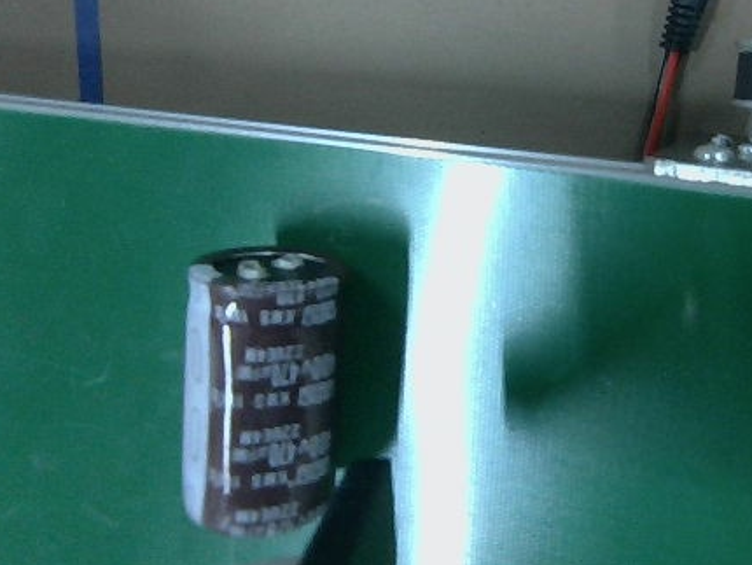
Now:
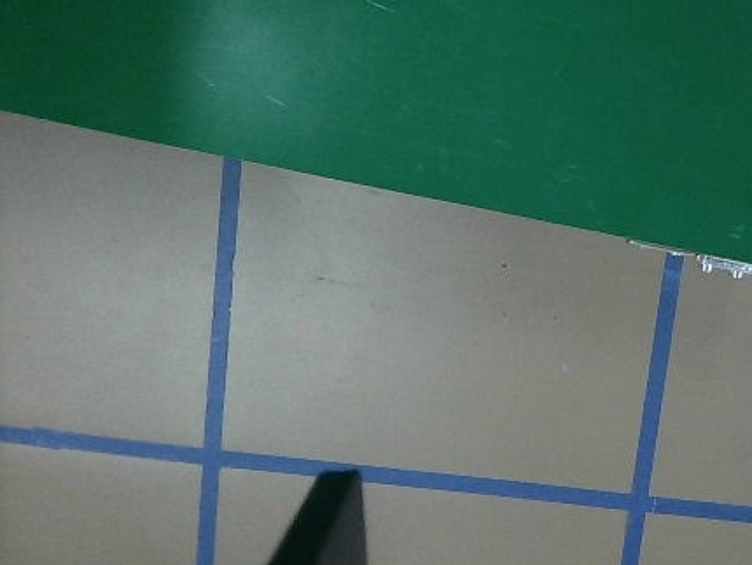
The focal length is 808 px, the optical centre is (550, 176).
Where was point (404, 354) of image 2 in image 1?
out of view
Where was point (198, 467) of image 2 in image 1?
out of view
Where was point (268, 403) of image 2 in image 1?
out of view
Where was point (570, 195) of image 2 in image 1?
out of view
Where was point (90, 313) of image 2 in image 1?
out of view
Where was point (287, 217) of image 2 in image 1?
out of view
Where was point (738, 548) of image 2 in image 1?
out of view
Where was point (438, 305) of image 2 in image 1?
out of view
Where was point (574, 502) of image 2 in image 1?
out of view
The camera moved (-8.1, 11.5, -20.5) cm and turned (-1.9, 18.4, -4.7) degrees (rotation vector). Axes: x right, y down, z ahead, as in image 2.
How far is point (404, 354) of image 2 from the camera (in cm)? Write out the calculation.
In image 1: out of view, so can't triangulate
Estimated depth ≈ 45.6 cm
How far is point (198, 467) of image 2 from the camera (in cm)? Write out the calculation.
In image 1: out of view, so can't triangulate
Estimated depth ≈ 46.4 cm
